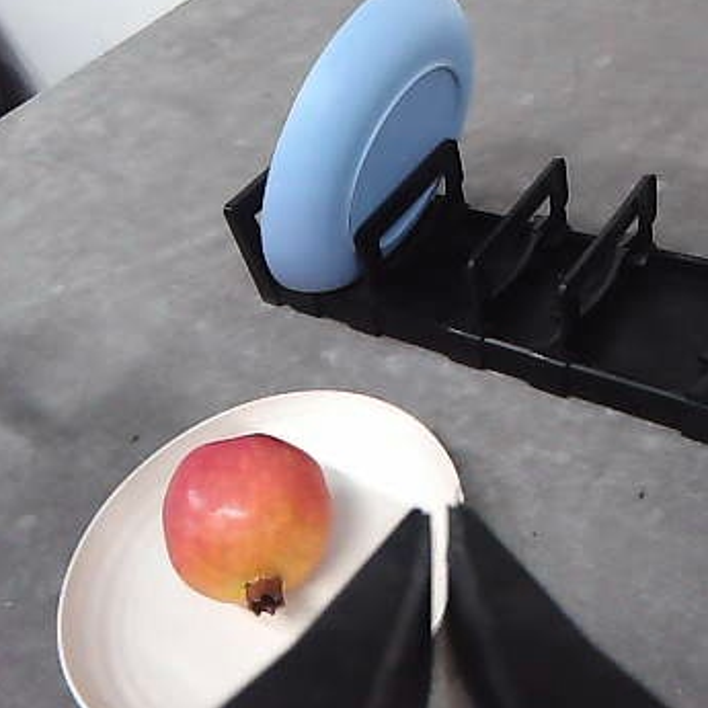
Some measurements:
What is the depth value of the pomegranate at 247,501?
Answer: around 41.2 centimetres
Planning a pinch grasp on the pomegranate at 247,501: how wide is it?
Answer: around 7.7 centimetres
